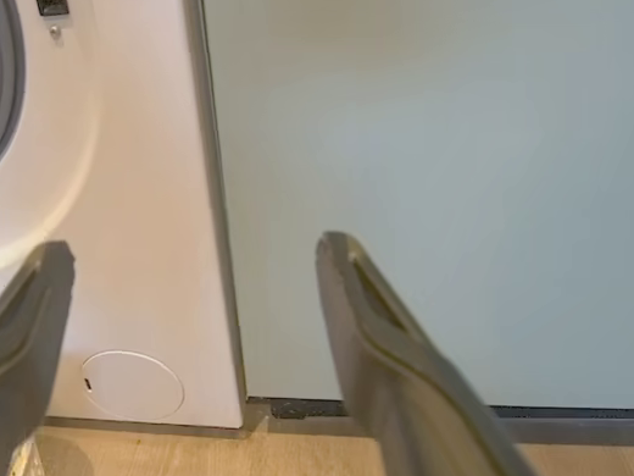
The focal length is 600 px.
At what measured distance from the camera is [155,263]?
19.71 inches

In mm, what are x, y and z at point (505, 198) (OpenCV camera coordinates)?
(133, -30, 466)

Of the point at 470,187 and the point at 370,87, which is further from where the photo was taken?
the point at 470,187

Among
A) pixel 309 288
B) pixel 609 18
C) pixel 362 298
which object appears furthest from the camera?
pixel 309 288

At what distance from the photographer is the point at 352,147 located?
1.431 ft

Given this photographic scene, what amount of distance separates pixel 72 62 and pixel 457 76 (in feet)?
0.874

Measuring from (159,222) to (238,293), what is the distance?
96 millimetres

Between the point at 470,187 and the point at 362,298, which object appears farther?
the point at 470,187

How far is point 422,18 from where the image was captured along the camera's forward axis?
0.381 meters

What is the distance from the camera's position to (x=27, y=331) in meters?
0.081

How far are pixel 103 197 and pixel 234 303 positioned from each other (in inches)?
6.25

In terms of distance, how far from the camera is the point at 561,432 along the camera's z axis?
2.219ft

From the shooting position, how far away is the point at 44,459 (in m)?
0.633

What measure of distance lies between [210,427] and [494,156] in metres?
0.423

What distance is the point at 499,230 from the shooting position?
48.3cm

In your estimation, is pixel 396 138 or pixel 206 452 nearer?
pixel 396 138

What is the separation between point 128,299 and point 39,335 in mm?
464

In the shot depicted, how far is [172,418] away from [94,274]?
0.205 metres

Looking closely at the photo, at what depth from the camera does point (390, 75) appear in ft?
1.324

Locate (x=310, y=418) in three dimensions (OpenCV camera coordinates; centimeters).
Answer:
(-1.1, 19.6, 68.9)

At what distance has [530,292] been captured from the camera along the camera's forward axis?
0.523 metres

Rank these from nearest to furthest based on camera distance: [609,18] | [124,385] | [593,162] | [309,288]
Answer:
[609,18]
[593,162]
[309,288]
[124,385]

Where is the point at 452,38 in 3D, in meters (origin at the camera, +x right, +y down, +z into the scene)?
(0.084, -0.125, 0.390)
